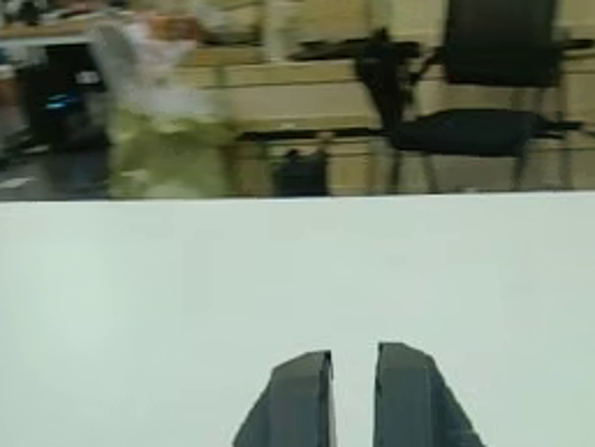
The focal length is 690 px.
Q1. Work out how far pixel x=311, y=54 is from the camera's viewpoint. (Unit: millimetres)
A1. 3019

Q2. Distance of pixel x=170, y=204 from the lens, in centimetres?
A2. 68.2

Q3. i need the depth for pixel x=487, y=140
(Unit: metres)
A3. 2.227

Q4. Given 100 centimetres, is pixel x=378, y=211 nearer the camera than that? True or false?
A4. True

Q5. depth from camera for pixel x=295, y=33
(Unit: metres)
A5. 3.148

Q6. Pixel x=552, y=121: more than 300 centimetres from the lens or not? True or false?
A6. False

